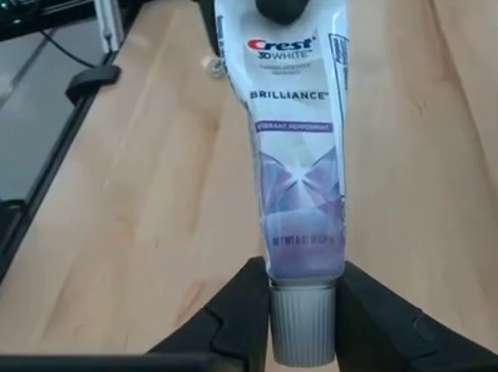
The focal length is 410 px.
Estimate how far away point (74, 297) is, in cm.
26.3
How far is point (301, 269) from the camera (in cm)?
8.9
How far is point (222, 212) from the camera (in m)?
0.273
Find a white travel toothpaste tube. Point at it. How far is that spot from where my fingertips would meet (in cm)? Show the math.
Where the fingertips would meet: at (307, 275), depth: about 10.9 cm
White travel toothpaste tube: at (286, 60), depth: about 9.3 cm
Ahead = object depth - fingertip depth = 9.3 - 10.9 = -1.6 cm
Right of the fingertips: about -0.6 cm
Down from the fingertips: about -5.1 cm
Straight-line distance = sqrt(ahead^2 + right^2 + down^2) = sqrt((-1.6)^2 + (-0.6)^2 + (-5.1)^2) = 5.4 cm
